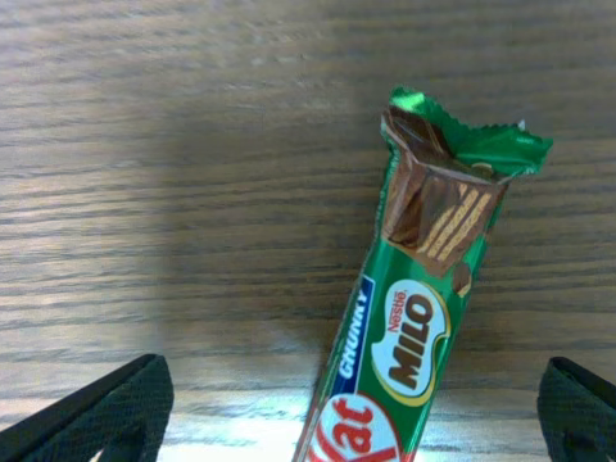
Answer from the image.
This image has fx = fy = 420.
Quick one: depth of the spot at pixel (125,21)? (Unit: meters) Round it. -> 0.12 meters.
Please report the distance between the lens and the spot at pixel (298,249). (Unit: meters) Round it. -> 0.11 meters from the camera.
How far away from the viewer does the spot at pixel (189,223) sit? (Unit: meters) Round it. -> That's 0.12 meters.
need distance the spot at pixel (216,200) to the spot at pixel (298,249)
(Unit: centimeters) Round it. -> That's roughly 3 centimeters.
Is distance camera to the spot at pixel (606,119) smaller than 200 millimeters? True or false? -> True
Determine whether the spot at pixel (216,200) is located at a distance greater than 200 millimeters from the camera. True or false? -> False
